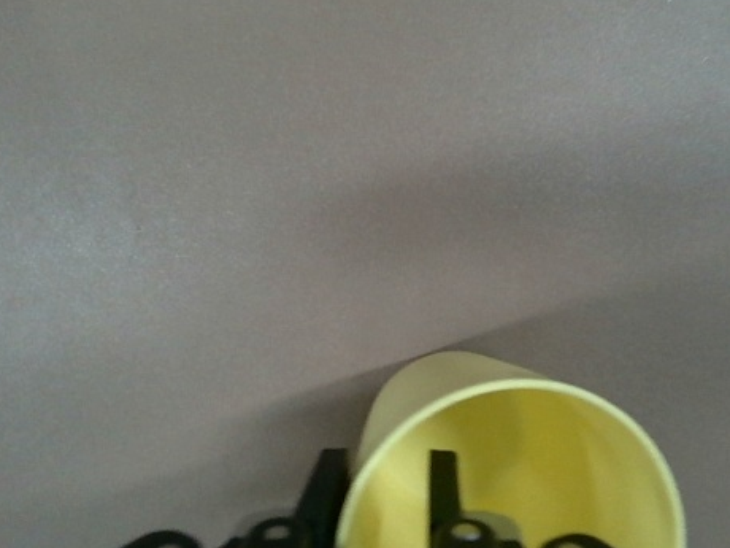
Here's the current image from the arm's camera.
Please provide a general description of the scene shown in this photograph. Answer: A yellow, open-topped cup rests on a plain grey surface near the bottom of the view. The black fingers of a gripper are positioned at its rim, with one finger outside the cup and the other in front of its opening. Soft shadows fall across the otherwise empty surface.
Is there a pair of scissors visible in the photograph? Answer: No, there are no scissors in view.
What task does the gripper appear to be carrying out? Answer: The gripper appears to be grasping or releasing a yellow cup by its rim.
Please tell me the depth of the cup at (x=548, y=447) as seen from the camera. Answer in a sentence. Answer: In camera coordinates, the cup at (x=548, y=447) has a depth of 18.1 centimeters.
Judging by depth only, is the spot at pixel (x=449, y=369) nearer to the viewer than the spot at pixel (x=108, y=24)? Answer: yes
